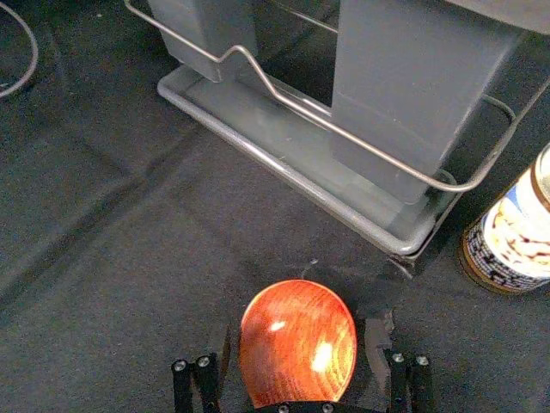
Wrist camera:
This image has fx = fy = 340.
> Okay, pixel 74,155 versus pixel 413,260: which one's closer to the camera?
pixel 413,260
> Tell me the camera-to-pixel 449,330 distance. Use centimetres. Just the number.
19.0
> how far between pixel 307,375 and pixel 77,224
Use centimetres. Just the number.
18.7
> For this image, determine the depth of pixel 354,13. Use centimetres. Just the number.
12.2
